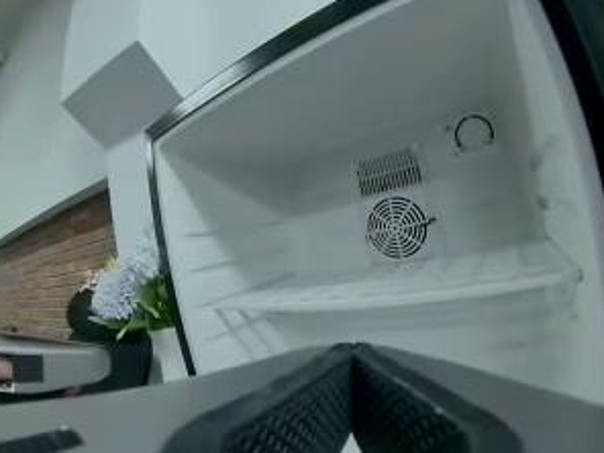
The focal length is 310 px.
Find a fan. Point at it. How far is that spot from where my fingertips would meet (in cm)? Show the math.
Where the fingertips would meet: pixel (330, 343), depth: about 10.7 cm
Fan: pixel (396, 223), depth: about 39.1 cm
Ahead = object depth - fingertip depth = 39.1 - 10.7 = 28.4 cm
Right of the fingertips: about 6.8 cm
Down from the fingertips: about -2.1 cm
Distance = sqrt(ahead^2 + right^2 + down^2) = sqrt(28.4^2 + 6.8^2 + (-2.1)^2) = 29.3 cm
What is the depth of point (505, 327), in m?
0.341
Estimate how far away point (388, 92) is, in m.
0.290
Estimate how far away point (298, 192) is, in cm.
47.0
